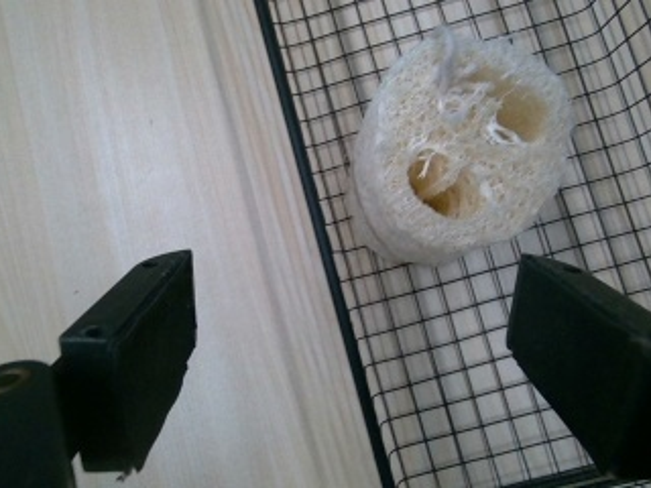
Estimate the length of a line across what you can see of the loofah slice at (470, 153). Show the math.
True span ≈ 6.0 cm
Edges: (361, 129), (562, 174)
Apparent span = √((562 - 361)² + (174 - 129)²) = 206 px
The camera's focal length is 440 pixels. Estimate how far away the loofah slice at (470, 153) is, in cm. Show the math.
Distance = focal length × true span / apparent span = 440 × 6.0 / 206 = 12.8 cm
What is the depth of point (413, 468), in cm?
19.7
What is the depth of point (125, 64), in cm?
22.4
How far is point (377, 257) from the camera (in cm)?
20.6
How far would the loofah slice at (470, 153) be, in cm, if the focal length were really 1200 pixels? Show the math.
Distance = focal length × true span / apparent span = 1200 × 6.0 / 206 = 35.0 cm
